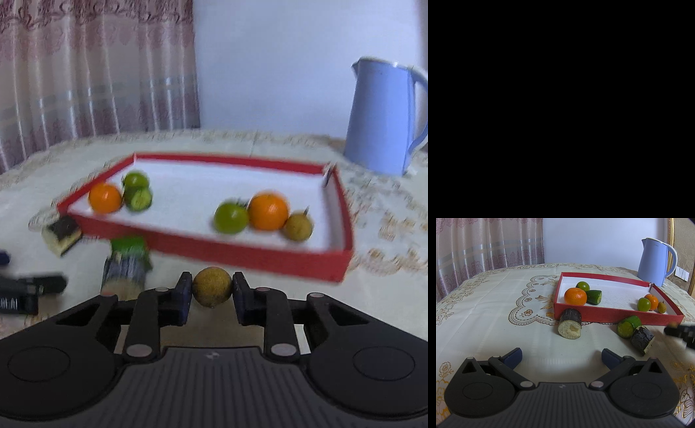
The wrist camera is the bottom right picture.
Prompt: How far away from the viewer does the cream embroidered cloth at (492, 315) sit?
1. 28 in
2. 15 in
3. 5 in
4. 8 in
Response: 4

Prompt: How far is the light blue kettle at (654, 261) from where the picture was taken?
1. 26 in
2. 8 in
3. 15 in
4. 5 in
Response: 3

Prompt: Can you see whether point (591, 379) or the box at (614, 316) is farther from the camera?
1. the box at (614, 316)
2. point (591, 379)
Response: 1

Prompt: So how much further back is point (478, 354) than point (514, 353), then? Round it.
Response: 1 in.

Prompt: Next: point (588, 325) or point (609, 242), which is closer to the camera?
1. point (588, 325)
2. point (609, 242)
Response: 1

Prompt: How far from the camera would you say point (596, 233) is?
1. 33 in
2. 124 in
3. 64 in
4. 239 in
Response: 1

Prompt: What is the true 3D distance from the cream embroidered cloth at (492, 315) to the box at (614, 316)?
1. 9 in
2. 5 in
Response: 1

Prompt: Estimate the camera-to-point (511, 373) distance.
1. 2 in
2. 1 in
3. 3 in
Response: 3

